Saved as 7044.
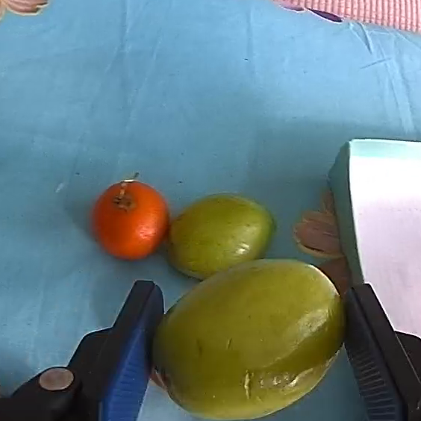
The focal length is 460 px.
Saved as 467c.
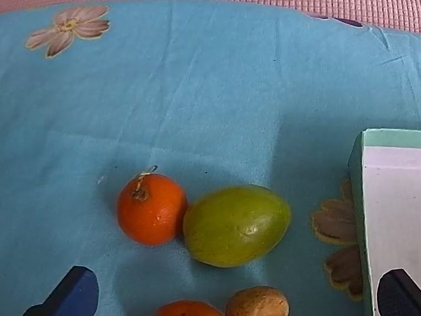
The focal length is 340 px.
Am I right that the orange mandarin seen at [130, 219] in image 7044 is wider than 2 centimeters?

yes

